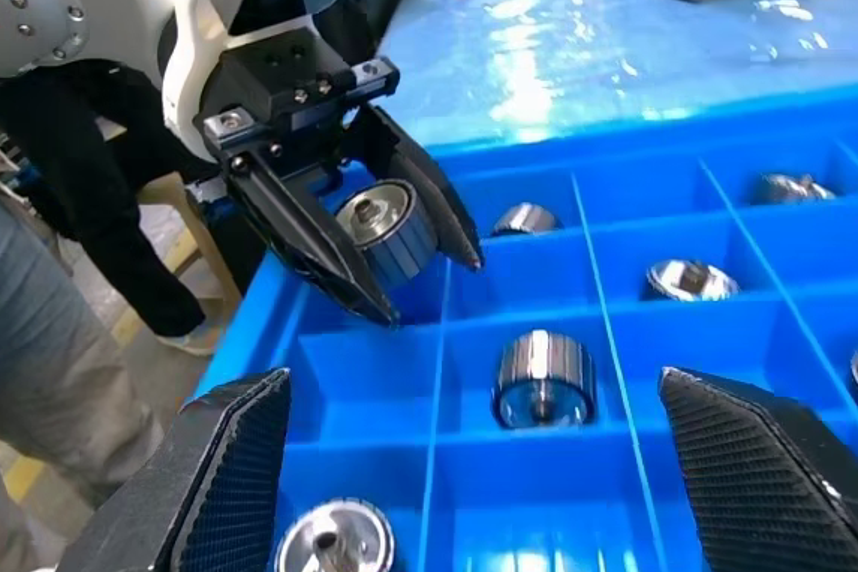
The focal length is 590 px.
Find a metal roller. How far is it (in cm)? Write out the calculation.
Position in the image: (545, 385)
Endpoints: (496, 378), (595, 378)
Apparent size = 595 - 496 = 99 px
Real size ≈ 3.1 cm
Distance = focal length * real size / apparent size = 590 * 3.1 / 99 = 18.5 cm
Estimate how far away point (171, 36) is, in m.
0.205
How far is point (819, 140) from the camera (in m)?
0.236
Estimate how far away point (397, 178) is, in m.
0.219
